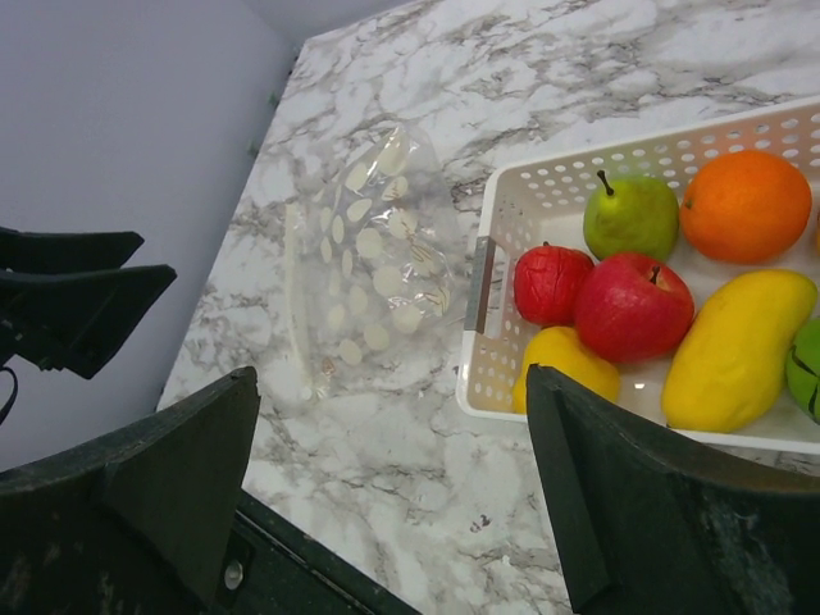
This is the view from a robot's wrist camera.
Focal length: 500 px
<question>Which way should the gripper move sideways to bump into the red apple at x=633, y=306, left or right, from the camera's view?
a. left b. right</question>
<answer>b. right</answer>
<question>Which side edge, left or right, would the white slotted basket at x=536, y=197 leave the frame through if it took the longest horizontal path out?
a. left b. right</question>
<answer>a. left</answer>
